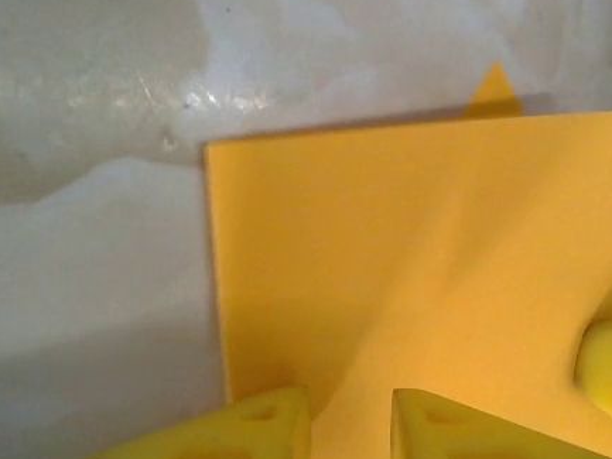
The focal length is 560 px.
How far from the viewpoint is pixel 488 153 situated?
0.331ft

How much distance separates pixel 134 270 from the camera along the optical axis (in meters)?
0.078

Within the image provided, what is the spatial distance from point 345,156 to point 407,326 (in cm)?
3.4

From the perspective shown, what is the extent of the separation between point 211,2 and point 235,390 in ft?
0.193

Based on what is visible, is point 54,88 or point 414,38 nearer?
point 54,88

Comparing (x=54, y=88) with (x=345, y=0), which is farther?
(x=345, y=0)

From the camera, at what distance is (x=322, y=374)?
0.316ft

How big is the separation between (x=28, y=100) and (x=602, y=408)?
0.116 m

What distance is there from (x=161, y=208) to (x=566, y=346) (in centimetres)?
8.9

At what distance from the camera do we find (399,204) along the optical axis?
0.315ft

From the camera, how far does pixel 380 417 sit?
0.338ft

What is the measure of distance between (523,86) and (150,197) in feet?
0.301

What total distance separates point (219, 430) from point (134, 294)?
0.86 inches

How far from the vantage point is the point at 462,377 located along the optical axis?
0.108m

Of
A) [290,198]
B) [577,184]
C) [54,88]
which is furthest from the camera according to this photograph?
[577,184]

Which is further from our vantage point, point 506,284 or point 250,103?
point 506,284

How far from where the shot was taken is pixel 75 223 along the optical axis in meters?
0.072

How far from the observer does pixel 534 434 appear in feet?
0.237

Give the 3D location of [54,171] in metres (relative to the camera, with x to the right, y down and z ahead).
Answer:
(-0.030, -0.007, 0.069)

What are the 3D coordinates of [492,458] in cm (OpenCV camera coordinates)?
(2.4, 3.0, 7.1)

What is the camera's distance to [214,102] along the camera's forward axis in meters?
0.079

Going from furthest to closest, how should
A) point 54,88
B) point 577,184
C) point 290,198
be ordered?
point 577,184
point 290,198
point 54,88

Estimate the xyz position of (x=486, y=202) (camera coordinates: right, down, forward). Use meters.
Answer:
(0.034, -0.005, 0.103)
